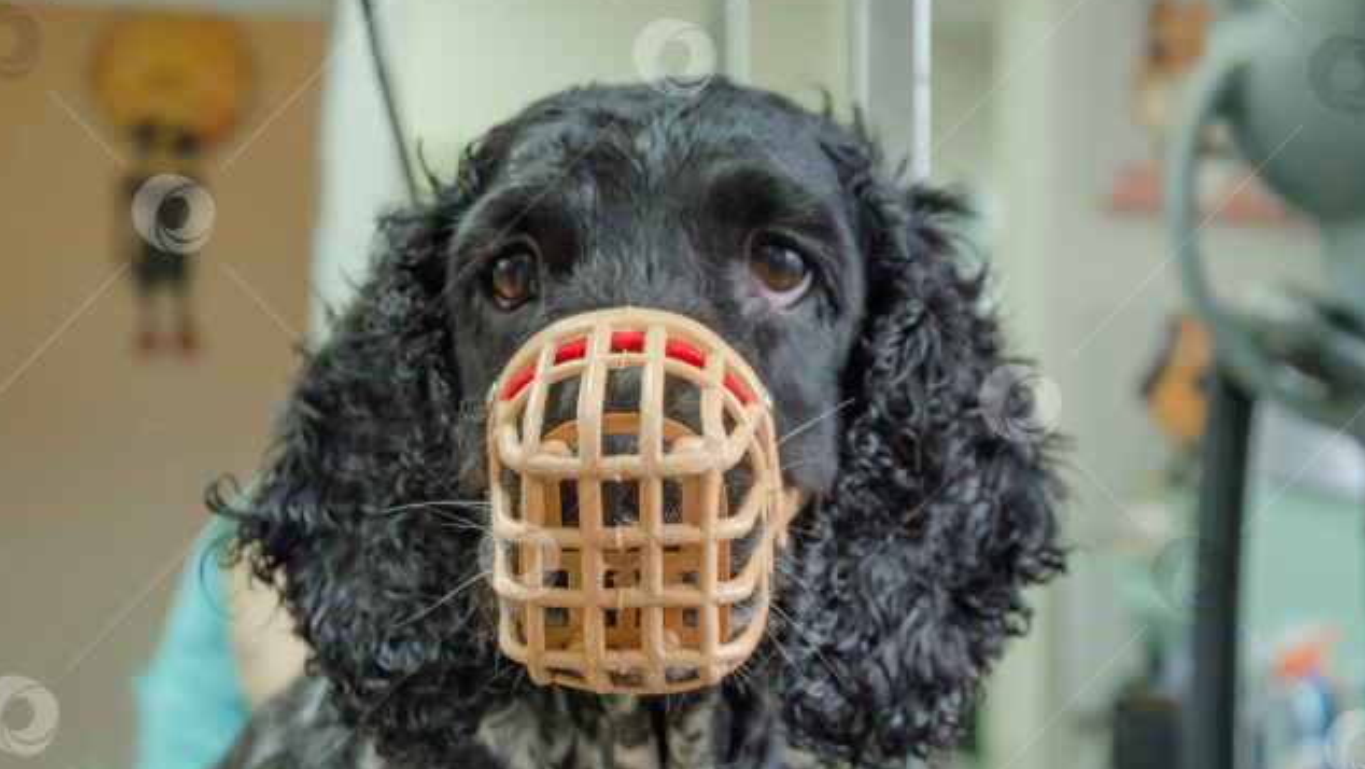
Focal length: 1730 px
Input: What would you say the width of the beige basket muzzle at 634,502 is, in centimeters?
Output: 9.4 cm
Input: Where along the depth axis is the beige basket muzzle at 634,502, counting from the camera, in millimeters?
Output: 538 mm
